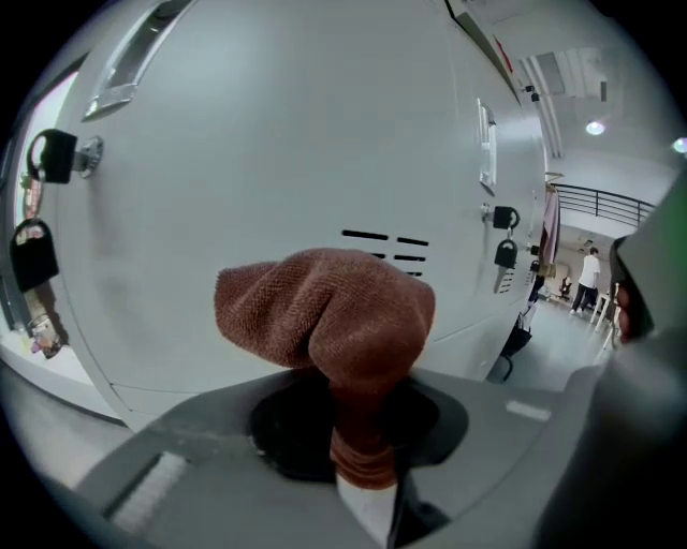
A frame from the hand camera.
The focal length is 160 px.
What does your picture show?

It shows a wrist or gripper camera's fisheye view of a brown cloth held up close to pale grey metal lockers in a bright indoor room.

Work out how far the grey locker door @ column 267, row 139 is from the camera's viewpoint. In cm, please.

Roughly 5.4 cm.

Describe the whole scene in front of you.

A brown cloth is held in front of a pale grey metal locker door with vent slots, and black padlocks hang on the lockers. To the right, the room opens up to a person in a white top and dark trousers standing in the background. Further back there is a black railing below a white ceiling with lights.

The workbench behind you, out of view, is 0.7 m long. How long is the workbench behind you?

The workbench is 0.7 m long.

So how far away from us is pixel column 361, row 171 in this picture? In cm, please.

Roughly 7.5 cm.

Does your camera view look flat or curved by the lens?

It looks strongly curved, with a fisheye distortion and dark corners.

